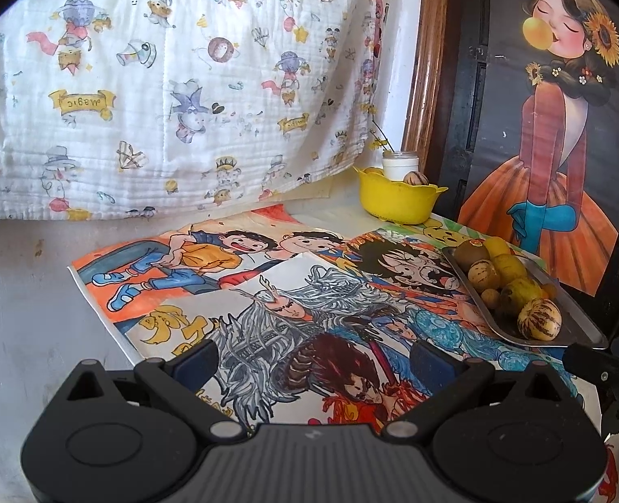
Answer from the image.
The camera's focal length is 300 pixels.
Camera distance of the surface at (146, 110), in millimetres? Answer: 255
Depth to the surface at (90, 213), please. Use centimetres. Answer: 25.3
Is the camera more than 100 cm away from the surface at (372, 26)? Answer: no
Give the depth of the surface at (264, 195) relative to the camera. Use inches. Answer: 18.5
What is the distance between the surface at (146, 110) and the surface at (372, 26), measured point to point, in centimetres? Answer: 55.6
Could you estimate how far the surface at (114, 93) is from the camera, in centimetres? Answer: 22.1
